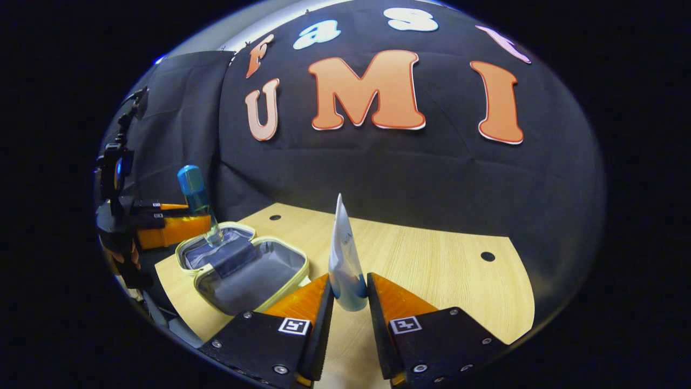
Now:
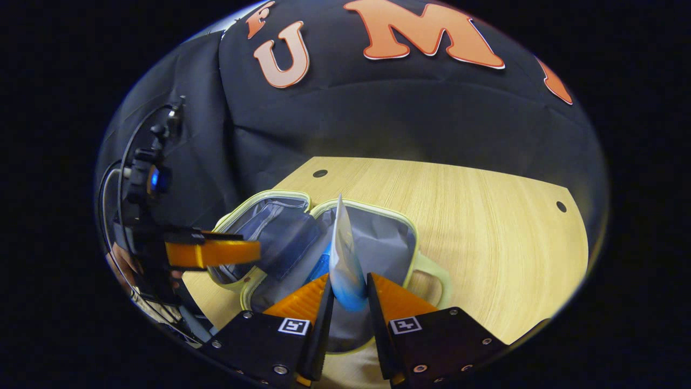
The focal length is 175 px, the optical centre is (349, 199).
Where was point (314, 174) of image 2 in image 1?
[271, 217]
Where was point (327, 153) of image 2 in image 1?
[287, 201]
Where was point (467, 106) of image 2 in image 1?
[387, 170]
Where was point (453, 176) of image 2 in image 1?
[376, 229]
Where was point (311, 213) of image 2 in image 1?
[252, 241]
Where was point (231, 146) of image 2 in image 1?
[215, 178]
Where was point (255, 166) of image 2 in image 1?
[230, 200]
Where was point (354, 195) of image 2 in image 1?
[290, 237]
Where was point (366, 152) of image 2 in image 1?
[311, 204]
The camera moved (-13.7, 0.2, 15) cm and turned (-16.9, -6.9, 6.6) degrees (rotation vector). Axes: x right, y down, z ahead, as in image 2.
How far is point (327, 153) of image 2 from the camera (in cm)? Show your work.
Match in image 1: (287, 201)
Lens distortion: too large to triangulate
Depth ≈ 65.0 cm
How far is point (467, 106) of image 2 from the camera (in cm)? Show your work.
Match in image 1: (387, 170)
Lens distortion: too large to triangulate
Depth ≈ 29.4 cm
